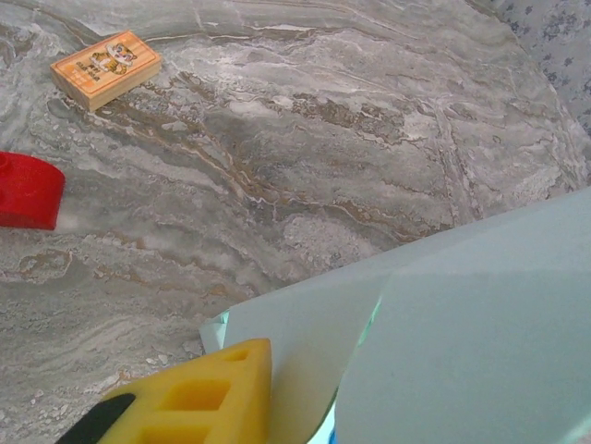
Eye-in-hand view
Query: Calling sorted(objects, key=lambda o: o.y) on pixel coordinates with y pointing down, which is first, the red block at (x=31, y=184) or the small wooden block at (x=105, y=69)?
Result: the small wooden block
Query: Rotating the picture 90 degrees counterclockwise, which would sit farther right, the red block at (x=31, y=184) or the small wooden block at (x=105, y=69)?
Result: the red block
